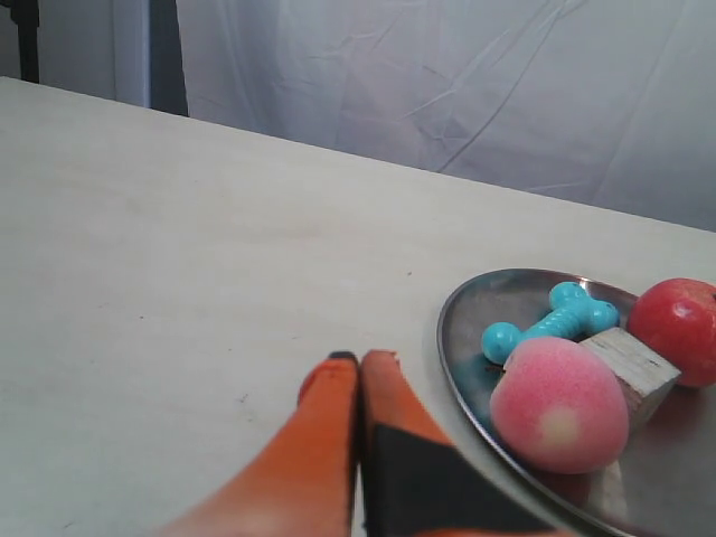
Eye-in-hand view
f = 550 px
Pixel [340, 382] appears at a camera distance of 4 inches.
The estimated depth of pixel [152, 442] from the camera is 11 inches.
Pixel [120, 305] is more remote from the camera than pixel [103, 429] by 3 inches.
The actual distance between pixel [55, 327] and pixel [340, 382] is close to 12 inches.
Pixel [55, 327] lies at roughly 14 inches from the camera.
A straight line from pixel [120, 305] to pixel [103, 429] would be 4 inches long.
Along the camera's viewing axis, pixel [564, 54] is 30 inches out.
